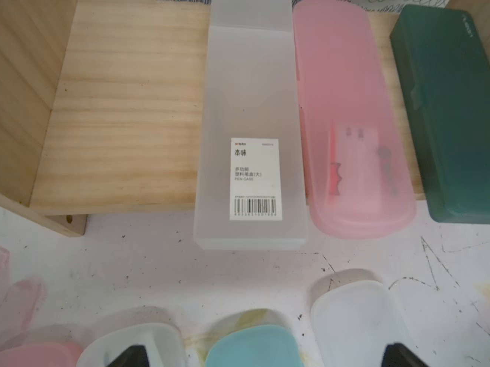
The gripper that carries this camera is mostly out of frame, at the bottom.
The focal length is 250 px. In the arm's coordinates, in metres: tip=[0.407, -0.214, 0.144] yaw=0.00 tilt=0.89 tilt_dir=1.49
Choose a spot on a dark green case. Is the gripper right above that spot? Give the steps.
Dark green case: pixel (477, 179)
Going straight down, the gripper lands at: (252, 346)
Offset right in the picture: about 0.159 m
Offset up in the picture: about 0.104 m
Picture right, in the arm's axes = (cos(yaw), sin(yaw)) = (cos(0.00), sin(0.00)) = (1.000, 0.000)
Picture up, in the arm's axes = (-sin(yaw), cos(yaw)) = (0.000, 1.000)
Move = offset right * picture right + offset up * picture up = 0.159 * (1.000, 0.000) + 0.104 * (0.000, 1.000) = (0.159, 0.104) m
New position = tip + move = (0.407, -0.214) + (0.159, 0.104) = (0.566, -0.110) m
Distance to move = sqrt(0.159^2 + 0.104^2) = 0.190 m
Lined up (within 0.02 m)? 0.190 >= 0.02, so no
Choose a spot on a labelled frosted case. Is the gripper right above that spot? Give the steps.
Labelled frosted case: pixel (251, 212)
Going straight down, the gripper lands at: (252, 346)
Offset right in the picture: about -0.005 m
Offset up in the picture: about 0.072 m
Picture right, in the arm's axes = (cos(yaw), sin(yaw)) = (cos(0.00), sin(0.00)) = (1.000, 0.000)
Picture up, in the arm's axes = (-sin(yaw), cos(yaw)) = (0.000, 1.000)
Move = offset right * picture right + offset up * picture up = -0.005 * (1.000, 0.000) + 0.072 * (0.000, 1.000) = (-0.005, 0.072) m
New position = tip + move = (0.407, -0.214) + (-0.005, 0.072) = (0.402, -0.142) m
Distance to move = sqrt((-0.005)^2 + 0.072^2) = 0.072 m
Lined up (within 0.02 m)? 0.072 >= 0.02, so no
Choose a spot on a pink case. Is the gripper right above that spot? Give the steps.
Pink case: pixel (358, 182)
Going straight down, the gripper lands at: (252, 346)
Offset right in the picture: about 0.069 m
Offset up in the picture: about 0.099 m
Picture right, in the arm's axes = (cos(yaw), sin(yaw)) = (cos(0.00), sin(0.00)) = (1.000, 0.000)
Picture up, in the arm's axes = (-sin(yaw), cos(yaw)) = (0.000, 1.000)
Move = offset right * picture right + offset up * picture up = 0.069 * (1.000, 0.000) + 0.099 * (0.000, 1.000) = (0.069, 0.099) m
New position = tip + move = (0.407, -0.214) + (0.069, 0.099) = (0.476, -0.115) m
Distance to move = sqrt(0.069^2 + 0.099^2) = 0.121 m
Lined up (within 0.02 m)? 0.121 >= 0.02, so no
